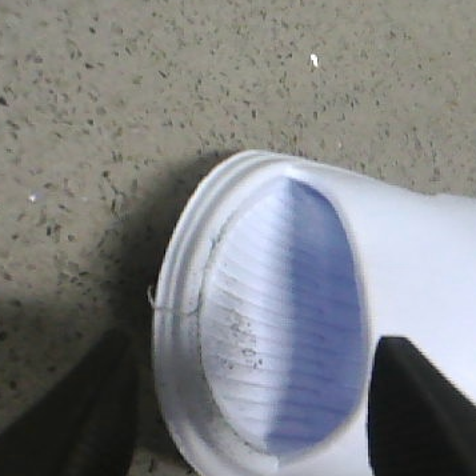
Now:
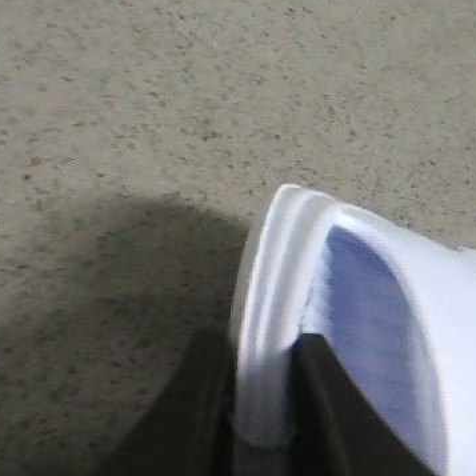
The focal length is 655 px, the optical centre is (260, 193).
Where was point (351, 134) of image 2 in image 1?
[435, 173]
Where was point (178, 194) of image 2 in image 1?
hidden
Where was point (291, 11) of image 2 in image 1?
[392, 35]
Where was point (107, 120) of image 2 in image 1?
[200, 124]
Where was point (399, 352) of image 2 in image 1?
moved
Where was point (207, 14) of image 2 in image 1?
[310, 25]
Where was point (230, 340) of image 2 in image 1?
on the gripper
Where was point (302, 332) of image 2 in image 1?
moved
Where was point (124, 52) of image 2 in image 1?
[225, 54]
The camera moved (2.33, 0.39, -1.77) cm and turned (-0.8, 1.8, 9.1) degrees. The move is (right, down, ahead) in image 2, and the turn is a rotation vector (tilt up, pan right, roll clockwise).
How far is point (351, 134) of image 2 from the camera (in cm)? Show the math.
In image 1: (435, 173)
Lens distortion: small
Without the rotation = (435, 173) rotated by (0.8, -1.8, -9.1) degrees = (407, 138)
Parallax in x = 407 - 351 = 56 px
Pixels from centre = 407 - 260 = 147 px
Depth = (focal length × move right - pixels from centre × move ahead) / parallax = (655 × 2.33 - 147 × (-1.77)) / 56 = (1526.15 - (-260.19)) / 56 = 1786.34 / 56 = 31.9 cm
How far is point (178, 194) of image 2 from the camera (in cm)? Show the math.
In image 1: hidden, so can't triangulate
Depth ≈ 23.5 cm
